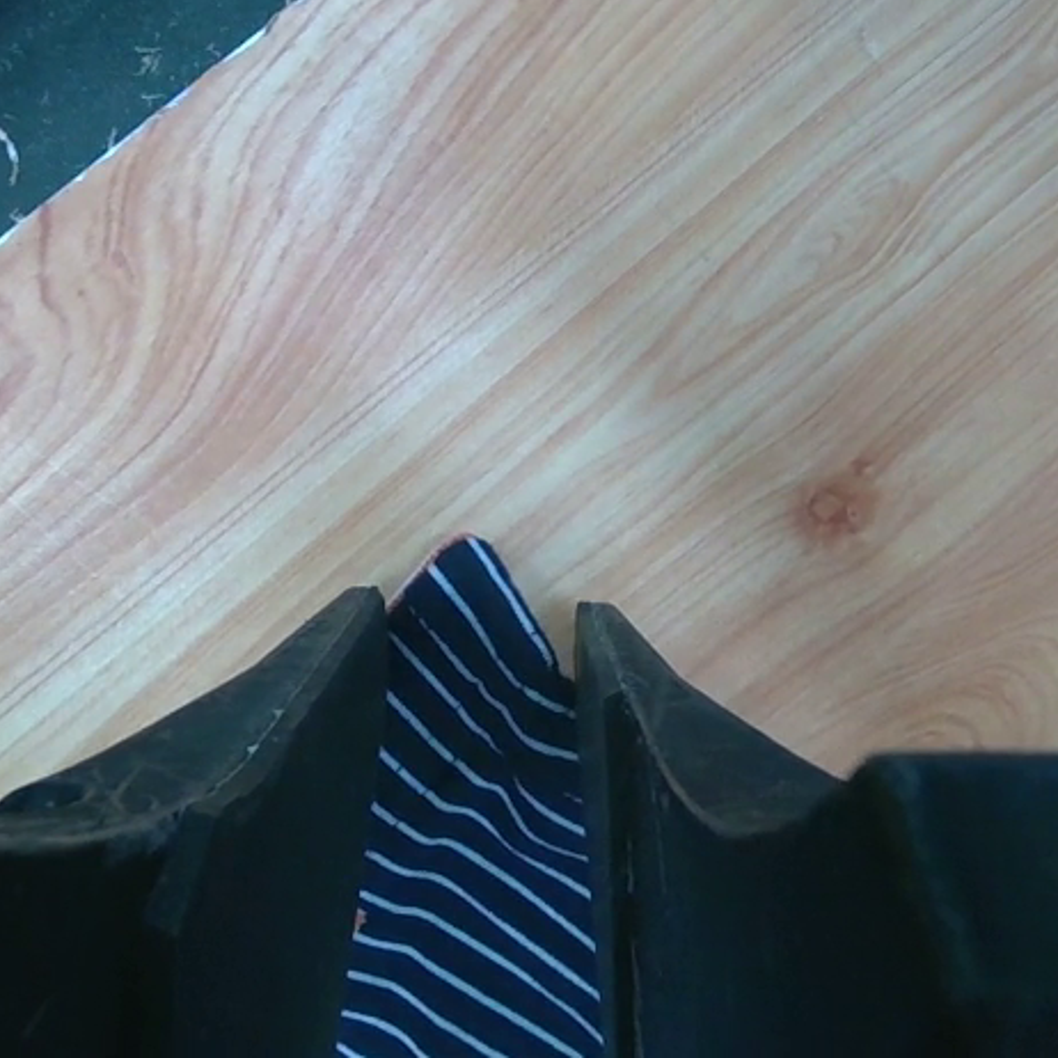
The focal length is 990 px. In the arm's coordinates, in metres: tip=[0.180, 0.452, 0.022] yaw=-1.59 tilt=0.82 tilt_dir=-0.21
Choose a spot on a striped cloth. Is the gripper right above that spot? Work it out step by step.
Striped cloth: pixel (468, 983)
Spot straight below the gripper: (472, 614)
Gap right in the image ≈ -0.001 m
Gap up in the image ≈ -0.061 m
Image right, in the arm's axes = (cos(yaw), sin(yaw)) = (cos(-1.59), sin(-1.59)) = (-0.019, -1.000)
Image up, in the arm's axes = (-sin(yaw), cos(yaw)) = (1.000, -0.019)
Move = gap right · image right + gap up · image up = -0.001 · (-0.019, -1.000) + (-0.061) · (1.000, -0.019) = (-0.061, 0.002) m
Target = tip + move = (0.180, 0.452) + (-0.061, 0.002) = (0.119, 0.454) m
Distance to move = √((-0.061)² + 0.002²) = 0.061 m
Lined up (within 0.02 m)? 0.061 ≥ 0.02, so no
